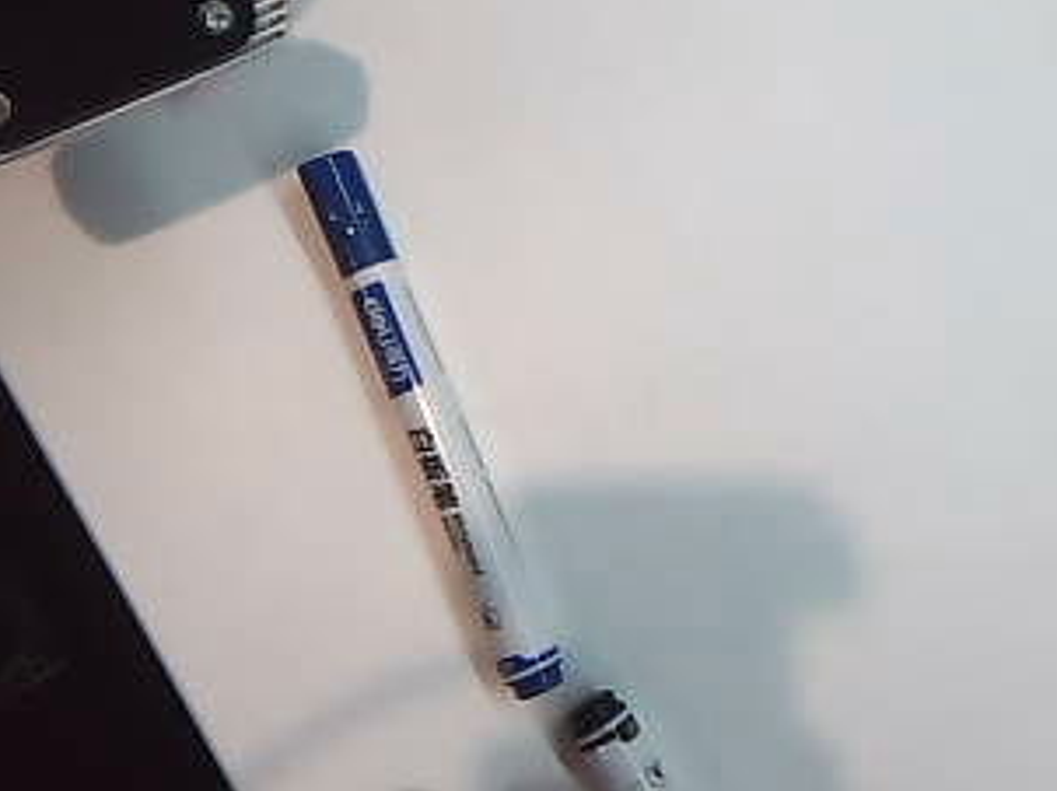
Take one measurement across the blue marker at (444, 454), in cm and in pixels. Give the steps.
Physical size: about 14.3 cm
Edges: (323, 158), (542, 693)
Size in the image = sqrt((542 - 323)^2 + (693 - 158)^2) = 578 px
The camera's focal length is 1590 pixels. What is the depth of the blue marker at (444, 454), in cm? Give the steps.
Depth = focal length * physical size / size in the image = 1590 * 14.3 / 578 = 39.3 cm
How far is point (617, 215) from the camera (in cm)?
42.5
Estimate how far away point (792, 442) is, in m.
0.420
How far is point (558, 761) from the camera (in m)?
0.397
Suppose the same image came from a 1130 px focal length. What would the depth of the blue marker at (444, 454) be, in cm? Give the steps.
Depth = focal length * physical size / size in the image = 1130 * 14.3 / 578 = 28.0 cm
